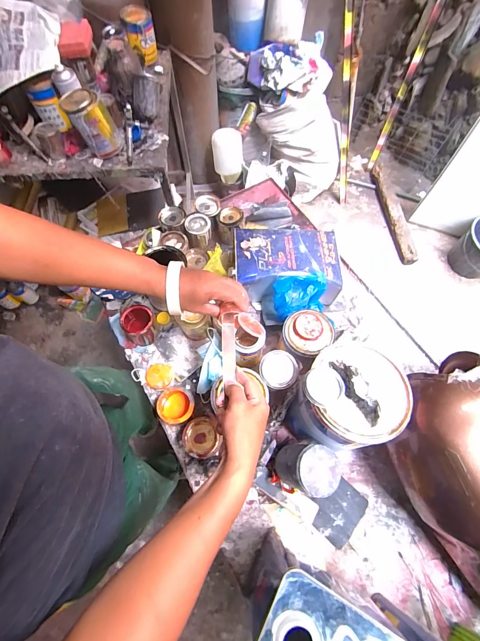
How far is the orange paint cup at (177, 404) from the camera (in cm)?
63.6
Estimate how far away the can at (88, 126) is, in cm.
88.1
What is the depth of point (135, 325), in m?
0.656
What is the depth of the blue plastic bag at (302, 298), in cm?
67.0
